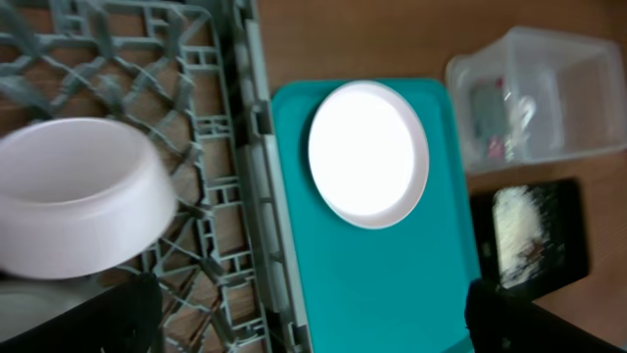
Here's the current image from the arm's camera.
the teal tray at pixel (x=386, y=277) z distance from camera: 425 mm
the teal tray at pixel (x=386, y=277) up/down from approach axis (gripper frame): 236 mm down
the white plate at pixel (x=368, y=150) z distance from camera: 419 mm
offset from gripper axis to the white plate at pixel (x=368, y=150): 71 mm to the right; 81 mm down
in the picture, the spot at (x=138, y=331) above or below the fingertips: below
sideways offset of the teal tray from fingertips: 96 mm to the right
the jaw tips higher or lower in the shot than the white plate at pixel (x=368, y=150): lower
